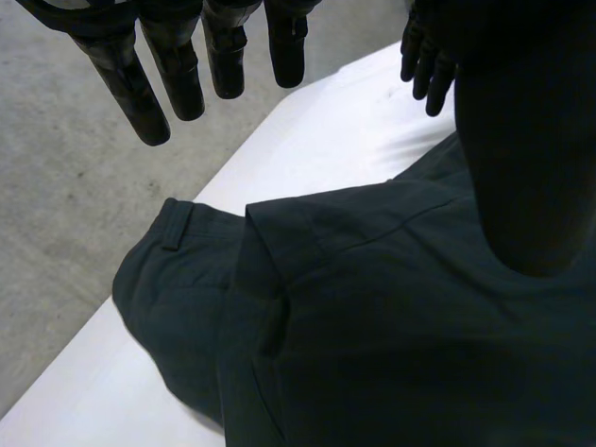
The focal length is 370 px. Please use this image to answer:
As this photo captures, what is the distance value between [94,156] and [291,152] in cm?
32.8

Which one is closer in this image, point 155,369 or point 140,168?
point 155,369

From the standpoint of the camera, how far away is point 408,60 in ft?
1.019

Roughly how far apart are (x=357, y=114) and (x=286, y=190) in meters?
0.169

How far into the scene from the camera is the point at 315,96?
0.771 meters

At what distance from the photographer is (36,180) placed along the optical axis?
554 millimetres

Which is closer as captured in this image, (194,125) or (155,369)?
(155,369)

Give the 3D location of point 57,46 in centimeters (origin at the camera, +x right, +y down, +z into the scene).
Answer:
(-37.9, -27.8, 58.3)

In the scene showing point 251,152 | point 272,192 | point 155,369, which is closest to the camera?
point 155,369

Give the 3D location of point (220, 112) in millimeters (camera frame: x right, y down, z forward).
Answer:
(-168, -240, 806)

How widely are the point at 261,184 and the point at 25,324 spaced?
0.400 metres

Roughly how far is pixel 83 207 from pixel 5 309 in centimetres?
18.0

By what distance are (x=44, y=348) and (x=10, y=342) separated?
4.4 cm

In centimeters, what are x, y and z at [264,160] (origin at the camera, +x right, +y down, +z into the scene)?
(-5.8, -11.2, 65.9)

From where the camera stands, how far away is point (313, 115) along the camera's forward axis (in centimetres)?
69.0

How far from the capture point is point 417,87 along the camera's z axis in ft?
1.010

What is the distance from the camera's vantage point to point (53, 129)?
0.574 meters

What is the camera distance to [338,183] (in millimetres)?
444

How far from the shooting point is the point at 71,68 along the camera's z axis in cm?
59.6

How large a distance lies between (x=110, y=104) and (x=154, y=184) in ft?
0.504

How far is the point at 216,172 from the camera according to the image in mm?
788

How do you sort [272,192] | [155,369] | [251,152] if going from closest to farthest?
1. [155,369]
2. [272,192]
3. [251,152]
